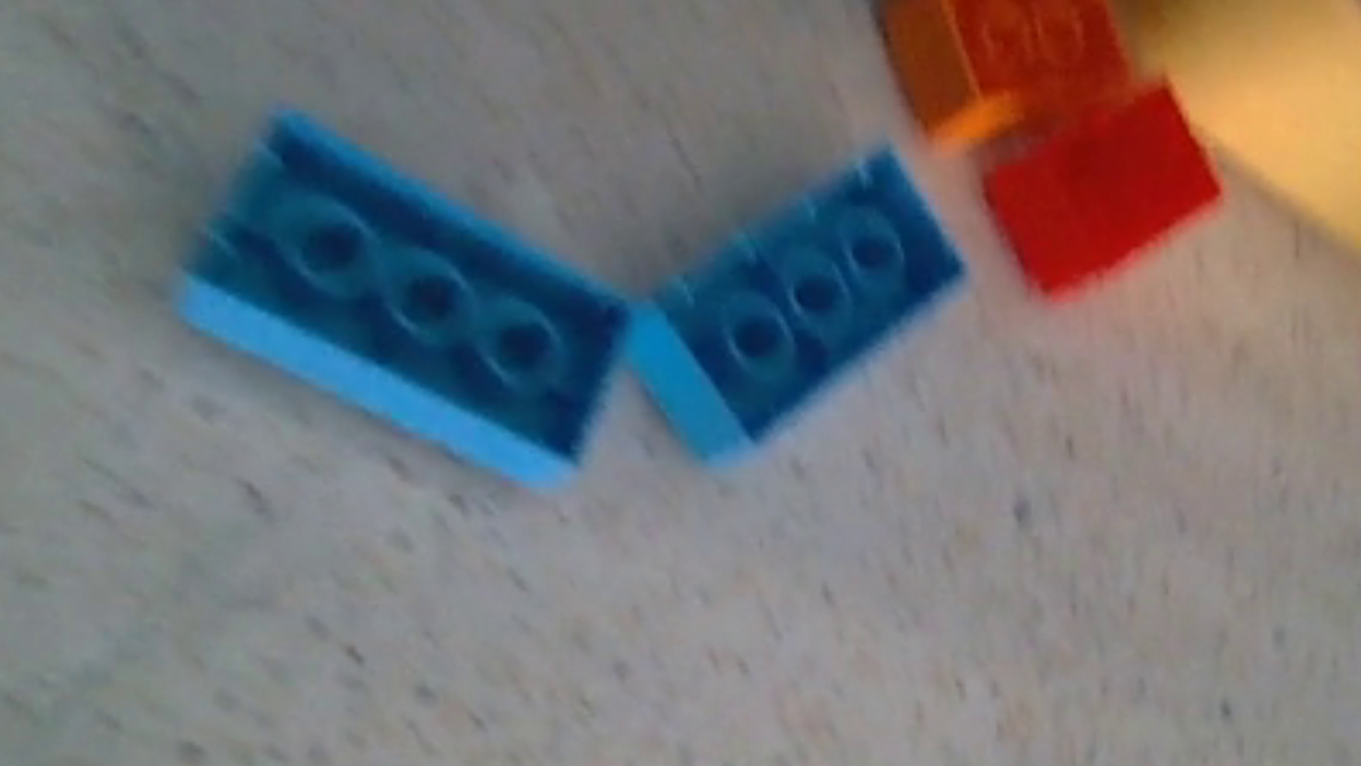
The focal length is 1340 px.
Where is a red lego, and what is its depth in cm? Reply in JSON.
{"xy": [1101, 187], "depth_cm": 28.6}
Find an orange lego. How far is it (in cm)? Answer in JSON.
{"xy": [998, 32], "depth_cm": 28.4}
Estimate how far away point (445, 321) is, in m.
0.21
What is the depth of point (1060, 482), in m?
0.30
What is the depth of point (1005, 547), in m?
0.29
